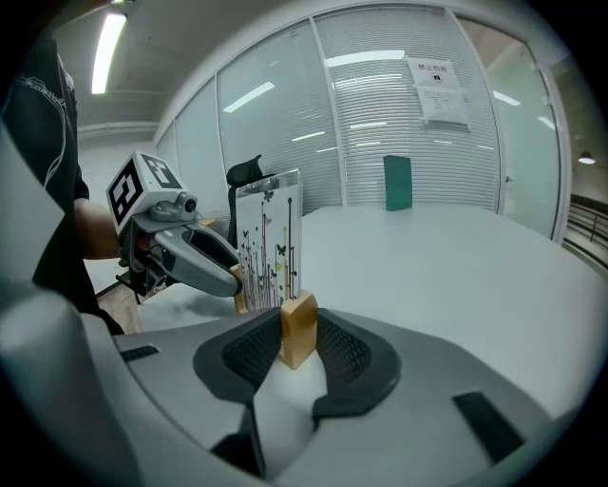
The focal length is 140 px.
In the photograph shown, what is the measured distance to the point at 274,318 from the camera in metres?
0.096

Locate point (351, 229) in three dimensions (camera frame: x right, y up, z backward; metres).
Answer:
(0.154, 0.033, -0.445)

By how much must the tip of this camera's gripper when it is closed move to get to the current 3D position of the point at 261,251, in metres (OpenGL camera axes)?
(-0.027, 0.043, -0.009)

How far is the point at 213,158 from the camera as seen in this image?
1.279 m

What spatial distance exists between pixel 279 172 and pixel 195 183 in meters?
1.345

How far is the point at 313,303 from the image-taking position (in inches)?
4.26

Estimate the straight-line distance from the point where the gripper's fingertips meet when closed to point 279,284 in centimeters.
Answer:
2.1

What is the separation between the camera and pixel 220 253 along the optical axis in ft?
0.598

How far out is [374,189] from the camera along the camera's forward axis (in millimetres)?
830

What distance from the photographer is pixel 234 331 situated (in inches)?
2.70

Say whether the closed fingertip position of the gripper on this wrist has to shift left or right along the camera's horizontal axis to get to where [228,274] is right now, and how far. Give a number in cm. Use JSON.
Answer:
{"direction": "left", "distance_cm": 6.3}

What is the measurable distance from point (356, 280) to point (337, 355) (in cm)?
14.7

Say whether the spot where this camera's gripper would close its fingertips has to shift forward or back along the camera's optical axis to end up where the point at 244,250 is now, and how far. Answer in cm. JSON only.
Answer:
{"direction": "forward", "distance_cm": 2.2}

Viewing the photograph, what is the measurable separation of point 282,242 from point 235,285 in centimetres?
6.7

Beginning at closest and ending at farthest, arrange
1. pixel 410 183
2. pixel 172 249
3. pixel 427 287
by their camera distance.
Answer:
pixel 172 249, pixel 427 287, pixel 410 183

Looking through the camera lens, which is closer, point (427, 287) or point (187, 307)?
point (427, 287)

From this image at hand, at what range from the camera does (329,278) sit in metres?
0.228

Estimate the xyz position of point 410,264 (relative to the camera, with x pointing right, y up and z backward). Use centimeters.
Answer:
(19.1, -4.4, -21.7)

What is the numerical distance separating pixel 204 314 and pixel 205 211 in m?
1.908

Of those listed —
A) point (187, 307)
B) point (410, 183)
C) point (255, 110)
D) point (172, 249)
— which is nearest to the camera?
point (172, 249)

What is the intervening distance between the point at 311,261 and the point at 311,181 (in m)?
0.835

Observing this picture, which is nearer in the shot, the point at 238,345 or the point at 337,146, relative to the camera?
the point at 238,345

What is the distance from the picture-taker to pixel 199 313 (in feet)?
0.557

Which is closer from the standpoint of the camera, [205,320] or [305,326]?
[305,326]

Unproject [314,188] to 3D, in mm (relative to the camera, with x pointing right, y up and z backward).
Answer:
(86, 367, -993)

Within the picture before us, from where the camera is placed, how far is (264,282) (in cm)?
11.6

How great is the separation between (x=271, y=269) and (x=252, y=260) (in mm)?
24
